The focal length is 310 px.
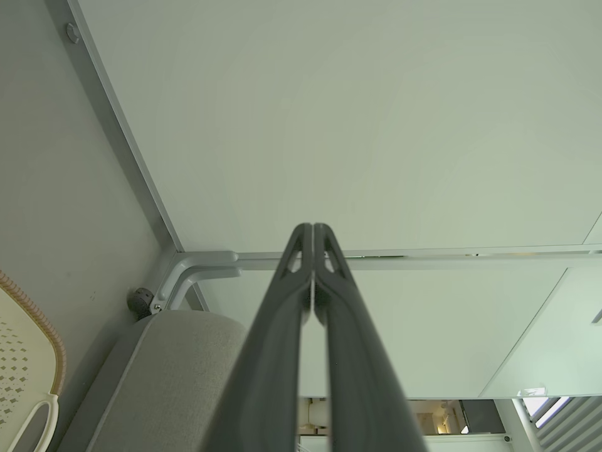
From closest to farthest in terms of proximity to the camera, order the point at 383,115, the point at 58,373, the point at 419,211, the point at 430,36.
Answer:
the point at 58,373 < the point at 430,36 < the point at 383,115 < the point at 419,211

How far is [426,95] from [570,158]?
363mm

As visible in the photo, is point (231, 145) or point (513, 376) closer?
point (231, 145)

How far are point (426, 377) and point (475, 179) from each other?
941mm

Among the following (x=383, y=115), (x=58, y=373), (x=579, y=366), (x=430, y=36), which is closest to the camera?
(x=58, y=373)

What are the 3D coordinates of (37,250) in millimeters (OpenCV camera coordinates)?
(-456, 42, 514)

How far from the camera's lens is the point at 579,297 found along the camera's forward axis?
0.869m

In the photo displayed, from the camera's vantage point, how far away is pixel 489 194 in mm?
724

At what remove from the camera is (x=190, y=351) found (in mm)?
597

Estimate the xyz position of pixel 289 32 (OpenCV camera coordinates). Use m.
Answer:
(-0.021, -0.344, 0.526)

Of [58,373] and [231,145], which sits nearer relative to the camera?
[58,373]

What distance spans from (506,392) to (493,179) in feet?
3.549

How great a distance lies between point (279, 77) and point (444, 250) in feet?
2.031

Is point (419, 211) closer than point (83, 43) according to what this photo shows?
No

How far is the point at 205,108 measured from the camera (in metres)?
0.619

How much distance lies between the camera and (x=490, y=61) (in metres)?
0.535

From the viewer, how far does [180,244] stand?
87.7 centimetres

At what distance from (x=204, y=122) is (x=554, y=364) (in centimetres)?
145.5

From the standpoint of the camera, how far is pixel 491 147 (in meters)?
0.643

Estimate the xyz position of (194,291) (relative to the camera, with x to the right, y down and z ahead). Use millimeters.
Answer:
(-346, 212, 989)

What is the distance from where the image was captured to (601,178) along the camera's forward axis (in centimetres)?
67.5

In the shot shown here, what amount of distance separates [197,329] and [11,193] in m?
0.404

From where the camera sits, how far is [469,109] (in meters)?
0.599
